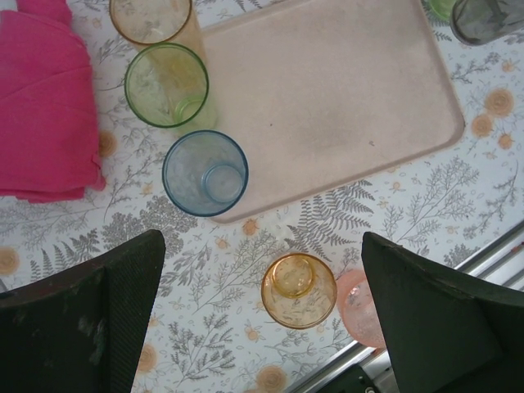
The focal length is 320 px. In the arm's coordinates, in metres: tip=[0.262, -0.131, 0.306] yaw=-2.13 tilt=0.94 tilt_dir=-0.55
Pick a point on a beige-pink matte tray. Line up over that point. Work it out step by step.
Beige-pink matte tray: pixel (333, 93)
Where the gripper would land: (269, 225)
Gap right in the picture ≈ 0.091 m
Gap up in the picture ≈ 0.184 m
Picture right, in the arm's axes = (cos(yaw), sin(yaw)) = (cos(-2.13), sin(-2.13)) = (-0.531, -0.848)
Picture up, in the arm's axes = (-sin(yaw), cos(yaw)) = (0.848, -0.531)
Move = gap right × picture right + gap up × picture up = 0.091 × (-0.531, -0.848) + 0.184 × (0.848, -0.531) = (0.108, -0.175) m
New position = tip + move = (0.262, -0.131) + (0.108, -0.175) = (0.370, -0.306) m
Length of the move = √(0.108² + (-0.175)²) = 0.206 m
Lined up before moving (within 0.02 m)? 0.206 ≥ 0.02, so no
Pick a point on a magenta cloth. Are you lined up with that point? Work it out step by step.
Magenta cloth: pixel (50, 160)
Where the gripper would land: (269, 225)
Gap right in the picture ≈ -0.263 m
Gap up in the picture ≈ 0.082 m
Picture right, in the arm's axes = (cos(yaw), sin(yaw)) = (cos(-2.13), sin(-2.13)) = (-0.531, -0.848)
Picture up, in the arm's axes = (-sin(yaw), cos(yaw)) = (0.848, -0.531)
Move = gap right × picture right + gap up × picture up = -0.263 × (-0.531, -0.848) + 0.082 × (0.848, -0.531) = (0.209, 0.179) m
New position = tip + move = (0.262, -0.131) + (0.209, 0.179) = (0.471, 0.048) m
Length of the move = √(0.209² + 0.179²) = 0.275 m
Lined up (within 0.02 m)? 0.275 ≥ 0.02, so no
